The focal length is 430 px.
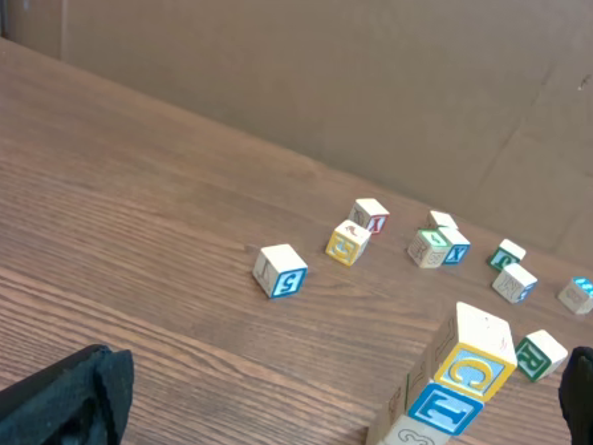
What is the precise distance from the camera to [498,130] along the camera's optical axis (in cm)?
55.8

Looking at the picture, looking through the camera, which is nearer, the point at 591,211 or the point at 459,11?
the point at 459,11

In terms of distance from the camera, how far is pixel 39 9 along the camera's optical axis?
2.152 ft

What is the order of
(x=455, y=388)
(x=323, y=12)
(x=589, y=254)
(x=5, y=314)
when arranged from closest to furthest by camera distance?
(x=455, y=388), (x=5, y=314), (x=323, y=12), (x=589, y=254)

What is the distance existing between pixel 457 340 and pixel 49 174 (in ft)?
1.226

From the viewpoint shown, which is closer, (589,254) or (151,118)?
(151,118)

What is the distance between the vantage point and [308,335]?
1.098 ft

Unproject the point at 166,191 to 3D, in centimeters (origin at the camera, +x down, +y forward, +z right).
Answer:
(-3.0, 43.8, -12.8)

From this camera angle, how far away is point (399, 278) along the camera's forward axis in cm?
43.8

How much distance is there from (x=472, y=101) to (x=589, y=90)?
5.56 inches

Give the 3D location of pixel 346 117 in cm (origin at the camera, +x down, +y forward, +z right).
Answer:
(-14.8, 60.6, 7.2)

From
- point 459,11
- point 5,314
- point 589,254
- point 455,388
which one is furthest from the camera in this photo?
point 589,254

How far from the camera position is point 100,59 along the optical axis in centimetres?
66.6

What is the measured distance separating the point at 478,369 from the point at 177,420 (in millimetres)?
168

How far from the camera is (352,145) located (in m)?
0.623

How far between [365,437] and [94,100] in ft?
1.656

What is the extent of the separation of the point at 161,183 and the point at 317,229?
0.549 ft

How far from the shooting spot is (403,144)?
0.601 m

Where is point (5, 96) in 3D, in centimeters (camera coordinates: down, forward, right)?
(-14.0, 49.8, -32.0)

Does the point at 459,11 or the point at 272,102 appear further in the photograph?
the point at 272,102

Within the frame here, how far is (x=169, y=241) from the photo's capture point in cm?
37.7

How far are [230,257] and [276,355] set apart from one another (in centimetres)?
10.8

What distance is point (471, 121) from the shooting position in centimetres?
56.2
